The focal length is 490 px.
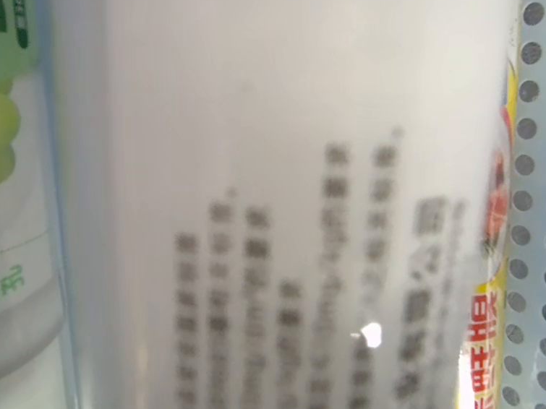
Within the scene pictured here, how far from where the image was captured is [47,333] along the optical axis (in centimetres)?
11.3

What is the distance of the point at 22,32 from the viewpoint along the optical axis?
0.325 ft

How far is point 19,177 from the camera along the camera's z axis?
10.1 centimetres

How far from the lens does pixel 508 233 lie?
224 mm

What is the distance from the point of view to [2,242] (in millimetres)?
100

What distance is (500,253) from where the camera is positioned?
0.695 ft

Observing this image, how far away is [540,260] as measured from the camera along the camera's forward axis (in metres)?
0.216
